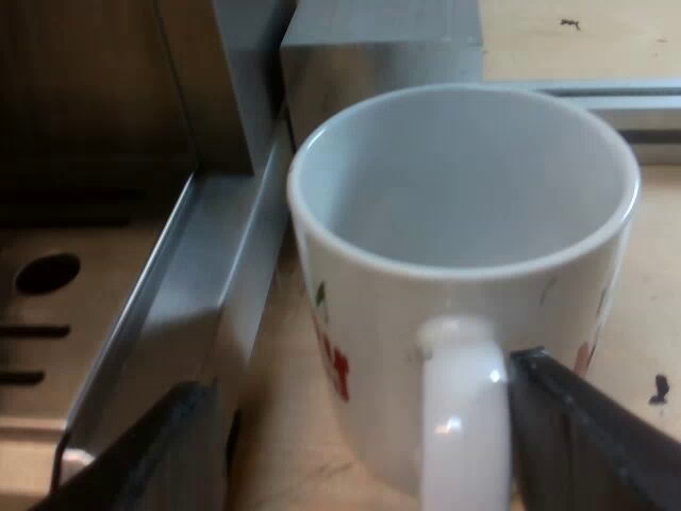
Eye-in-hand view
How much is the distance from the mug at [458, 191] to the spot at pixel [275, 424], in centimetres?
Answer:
around 9.7 cm
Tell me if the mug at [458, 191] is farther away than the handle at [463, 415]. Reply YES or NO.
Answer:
YES
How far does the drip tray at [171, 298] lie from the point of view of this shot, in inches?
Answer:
around 7.4 in
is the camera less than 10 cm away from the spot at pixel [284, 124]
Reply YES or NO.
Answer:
NO
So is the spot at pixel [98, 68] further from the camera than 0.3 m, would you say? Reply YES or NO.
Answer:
NO
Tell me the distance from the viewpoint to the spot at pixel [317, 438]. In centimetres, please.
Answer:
around 21.2 cm
